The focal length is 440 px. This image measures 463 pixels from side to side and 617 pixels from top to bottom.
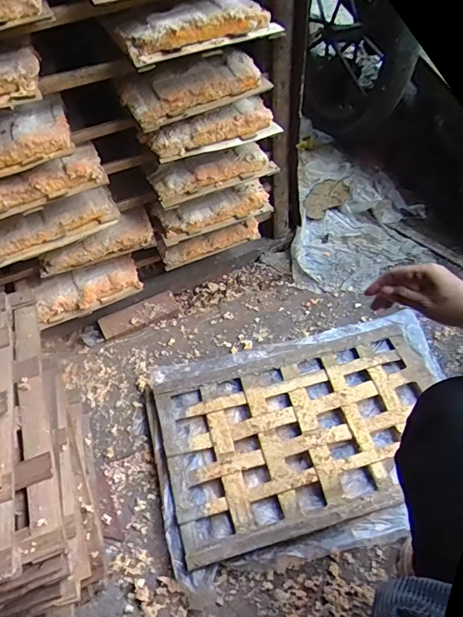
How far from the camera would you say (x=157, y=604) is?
0.67 meters

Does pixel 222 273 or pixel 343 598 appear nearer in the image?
pixel 343 598

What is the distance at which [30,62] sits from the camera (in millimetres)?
571

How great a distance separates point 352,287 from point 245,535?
553mm

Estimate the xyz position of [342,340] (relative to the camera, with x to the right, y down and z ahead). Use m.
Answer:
(0.224, 0.065, 0.884)

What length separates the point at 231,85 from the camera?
27.43 inches

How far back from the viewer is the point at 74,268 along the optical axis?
2.694 ft

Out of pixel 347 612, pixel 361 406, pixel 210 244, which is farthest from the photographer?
pixel 210 244

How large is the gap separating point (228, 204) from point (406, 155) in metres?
0.49

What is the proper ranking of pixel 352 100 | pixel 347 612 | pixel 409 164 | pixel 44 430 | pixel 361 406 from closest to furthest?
pixel 44 430 → pixel 347 612 → pixel 361 406 → pixel 409 164 → pixel 352 100

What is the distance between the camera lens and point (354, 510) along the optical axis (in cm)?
70.7

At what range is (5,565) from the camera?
14.74 inches

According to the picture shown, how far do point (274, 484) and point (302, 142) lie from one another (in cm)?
91.8

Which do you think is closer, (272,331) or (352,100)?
(272,331)

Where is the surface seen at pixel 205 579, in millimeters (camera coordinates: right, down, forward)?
(-41, 418, 673)

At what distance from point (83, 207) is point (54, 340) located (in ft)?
1.13

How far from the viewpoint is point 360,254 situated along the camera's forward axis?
3.340 feet

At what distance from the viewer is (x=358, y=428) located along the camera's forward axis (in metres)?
0.79

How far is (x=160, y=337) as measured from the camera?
94.2cm

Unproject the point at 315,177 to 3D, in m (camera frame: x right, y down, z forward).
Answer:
(0.220, -0.344, 1.144)

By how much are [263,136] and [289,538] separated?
66.1 cm

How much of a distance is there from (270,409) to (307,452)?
103 millimetres

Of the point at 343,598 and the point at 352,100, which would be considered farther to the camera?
the point at 352,100
